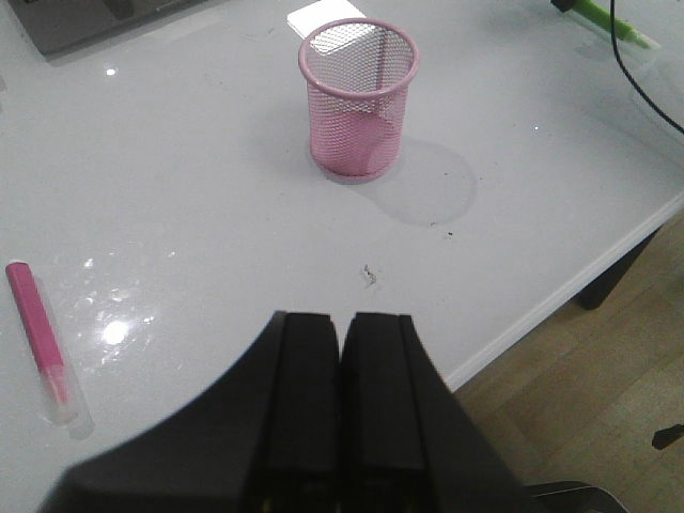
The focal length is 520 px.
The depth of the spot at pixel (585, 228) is 424 millimeters.
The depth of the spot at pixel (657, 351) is 1176 millimeters.
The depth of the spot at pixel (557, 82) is 518 millimeters.
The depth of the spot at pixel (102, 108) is 497 millimeters.
